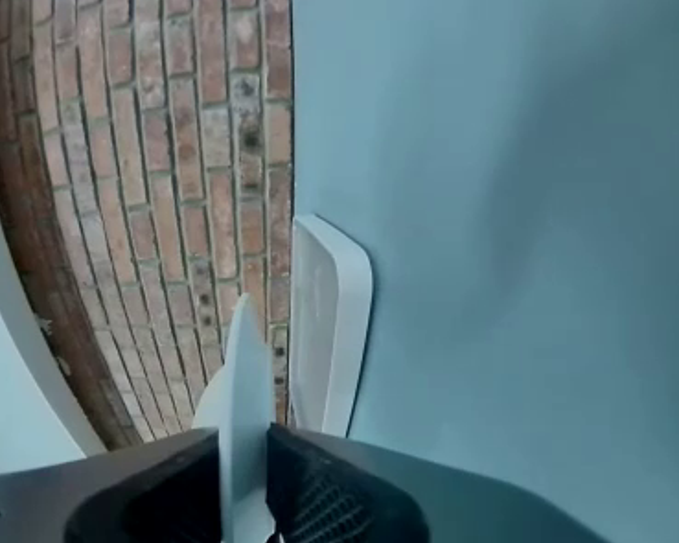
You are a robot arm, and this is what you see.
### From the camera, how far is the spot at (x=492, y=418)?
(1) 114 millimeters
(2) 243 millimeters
(1) 114 millimeters

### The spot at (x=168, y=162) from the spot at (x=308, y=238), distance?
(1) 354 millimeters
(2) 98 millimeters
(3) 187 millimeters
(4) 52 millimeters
(1) 354 millimeters

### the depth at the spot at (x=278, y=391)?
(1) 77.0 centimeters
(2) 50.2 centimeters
(1) 77.0 centimeters

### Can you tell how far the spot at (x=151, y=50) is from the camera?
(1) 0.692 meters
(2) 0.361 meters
(2) 0.361 meters

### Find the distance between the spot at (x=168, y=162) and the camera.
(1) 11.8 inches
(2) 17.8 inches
(2) 17.8 inches

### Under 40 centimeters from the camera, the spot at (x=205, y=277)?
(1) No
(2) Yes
(1) No

